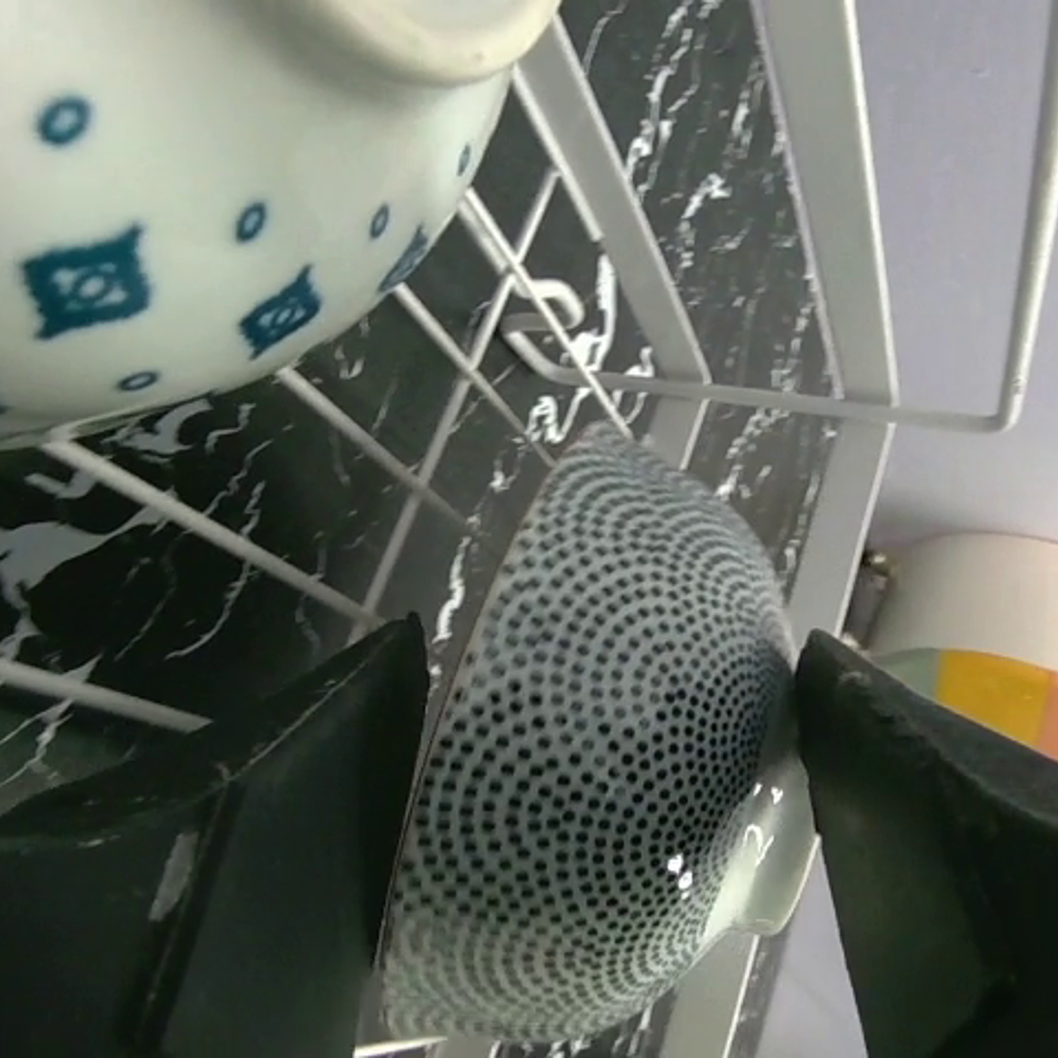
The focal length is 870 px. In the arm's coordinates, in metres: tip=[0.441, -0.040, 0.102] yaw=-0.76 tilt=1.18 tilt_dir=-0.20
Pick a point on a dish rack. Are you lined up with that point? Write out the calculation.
Dish rack: pixel (805, 38)
Going straight down, the gripper lands at: (249, 560)
Error right in the image ≈ 0.036 m
Error up in the image ≈ 0.097 m
Image right, in the arm's axes = (cos(yaw), sin(yaw)) = (cos(-0.76), sin(-0.76)) = (0.725, -0.689)
Image up, in the arm's axes = (-sin(yaw), cos(yaw)) = (0.689, 0.725)
Move = error right × image right + error up × image up = 0.036 × (0.725, -0.689) + 0.097 × (0.689, 0.725) = (0.093, 0.046) m
Goal = tip + move = (0.441, -0.040) + (0.093, 0.046) = (0.534, 0.006) m
Length of the move = √(0.093² + 0.046²) = 0.104 m
Lined up (within 0.02 m)? 0.104 ≥ 0.02, so no
